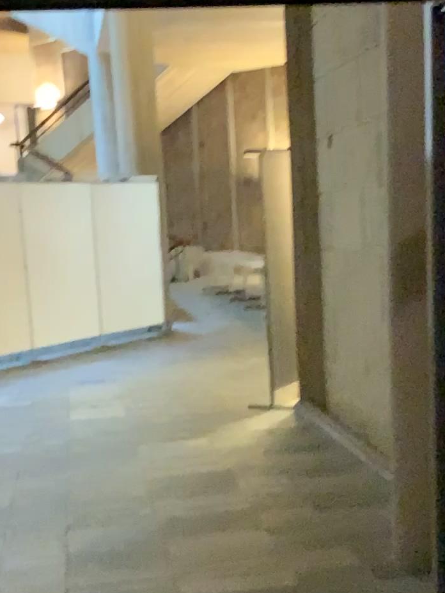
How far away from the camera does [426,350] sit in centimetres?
379

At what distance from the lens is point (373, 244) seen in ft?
16.3

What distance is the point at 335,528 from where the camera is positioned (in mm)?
4778

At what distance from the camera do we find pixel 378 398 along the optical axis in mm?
4806
